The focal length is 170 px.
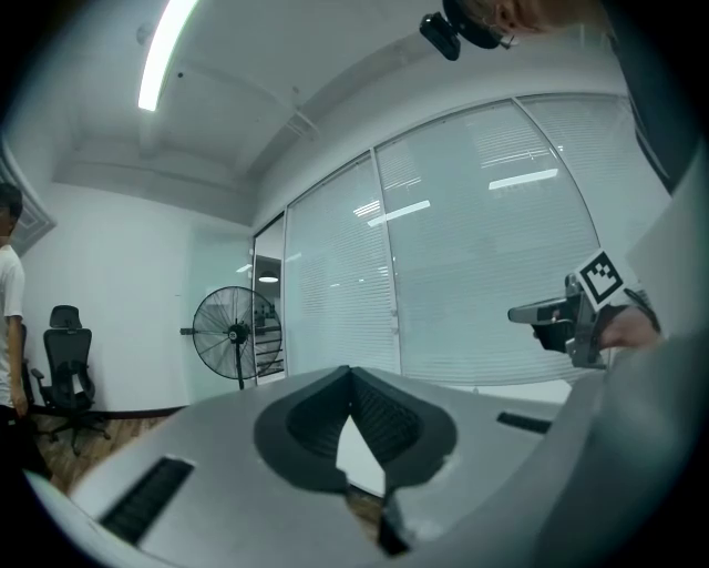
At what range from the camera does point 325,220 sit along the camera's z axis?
130.5cm

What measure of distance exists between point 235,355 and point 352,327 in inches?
42.97

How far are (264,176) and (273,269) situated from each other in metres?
1.561

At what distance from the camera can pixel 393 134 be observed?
3.149ft

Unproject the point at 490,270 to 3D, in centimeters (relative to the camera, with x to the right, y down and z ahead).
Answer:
(61.9, -6.3, 63.8)

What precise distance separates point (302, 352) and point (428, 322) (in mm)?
1021

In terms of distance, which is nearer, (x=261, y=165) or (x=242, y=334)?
(x=242, y=334)

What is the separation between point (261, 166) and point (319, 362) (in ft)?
9.561

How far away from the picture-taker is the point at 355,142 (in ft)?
3.881

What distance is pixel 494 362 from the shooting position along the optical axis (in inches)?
22.79

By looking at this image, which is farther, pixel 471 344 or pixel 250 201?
pixel 250 201

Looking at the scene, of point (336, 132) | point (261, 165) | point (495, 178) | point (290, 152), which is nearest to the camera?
point (495, 178)

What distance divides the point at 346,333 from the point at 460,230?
892 mm

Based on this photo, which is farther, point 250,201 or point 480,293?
point 250,201

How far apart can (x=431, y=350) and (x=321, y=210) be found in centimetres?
130.9

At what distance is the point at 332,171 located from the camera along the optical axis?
1.281 meters

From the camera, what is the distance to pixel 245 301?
4.118ft

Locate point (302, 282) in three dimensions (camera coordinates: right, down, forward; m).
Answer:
(-0.434, -0.014, 1.381)

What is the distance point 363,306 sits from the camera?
100.8cm

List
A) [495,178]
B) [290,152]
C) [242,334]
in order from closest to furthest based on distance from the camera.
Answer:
[495,178] → [242,334] → [290,152]

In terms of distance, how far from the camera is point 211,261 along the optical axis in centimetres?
170.7

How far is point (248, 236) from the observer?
7.094ft

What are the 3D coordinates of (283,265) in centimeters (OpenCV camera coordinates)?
(-71.5, -18.5, 160.2)
